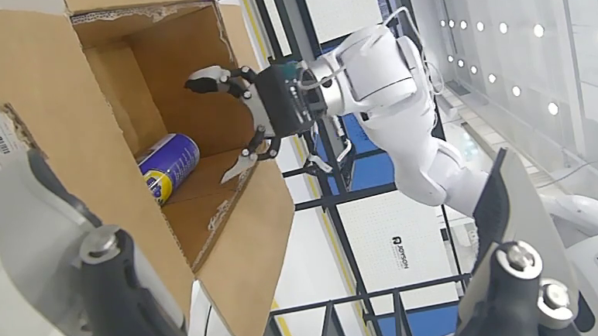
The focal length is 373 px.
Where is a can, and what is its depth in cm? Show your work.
Pixel: (170, 162)
Edge pixels: (152, 148), (183, 180)
Size in the image = sqrt((183 - 152)^2 + (180 - 148)^2) = 45 px
Physical size ≈ 6.0 cm
Depth = focal length * physical size / size in the image = 373 * 6.0 / 45 = 49.7 cm
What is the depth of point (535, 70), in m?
5.385
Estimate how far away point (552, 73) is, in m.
5.148
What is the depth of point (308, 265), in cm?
300.7
